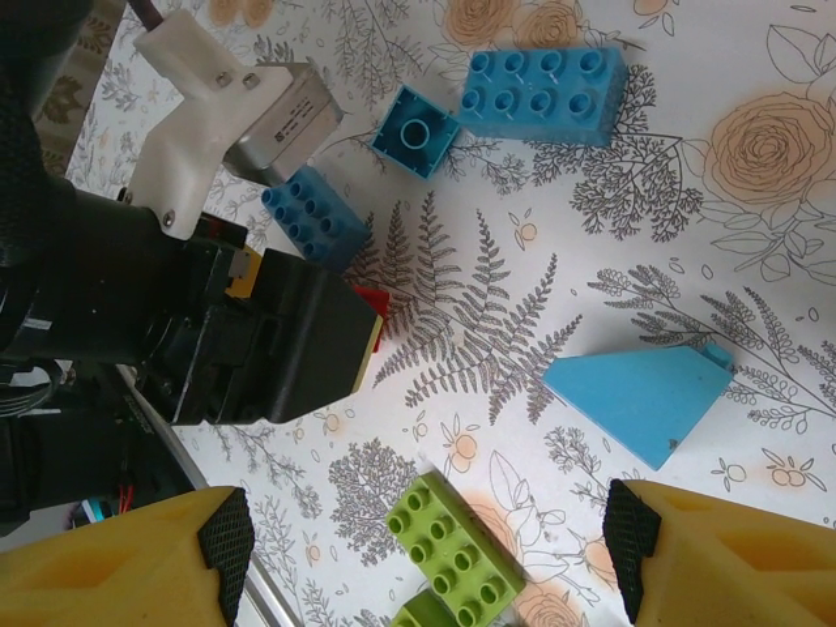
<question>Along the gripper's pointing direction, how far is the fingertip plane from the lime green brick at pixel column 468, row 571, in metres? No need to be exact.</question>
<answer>0.08 m</answer>
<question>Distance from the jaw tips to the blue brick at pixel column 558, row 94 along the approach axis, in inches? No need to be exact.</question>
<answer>6 in</answer>
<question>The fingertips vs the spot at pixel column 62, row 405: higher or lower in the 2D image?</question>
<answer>Lower</answer>
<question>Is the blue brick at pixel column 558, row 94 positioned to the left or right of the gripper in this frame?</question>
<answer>Right</answer>
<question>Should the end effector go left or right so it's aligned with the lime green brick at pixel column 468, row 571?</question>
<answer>Right</answer>
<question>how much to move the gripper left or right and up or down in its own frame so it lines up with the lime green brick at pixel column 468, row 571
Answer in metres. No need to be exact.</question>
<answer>0.02 m to the right; 0.12 m down</answer>
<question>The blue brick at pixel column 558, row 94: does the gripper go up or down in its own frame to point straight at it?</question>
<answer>Up</answer>
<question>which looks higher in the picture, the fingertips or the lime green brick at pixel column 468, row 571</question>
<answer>The fingertips</answer>
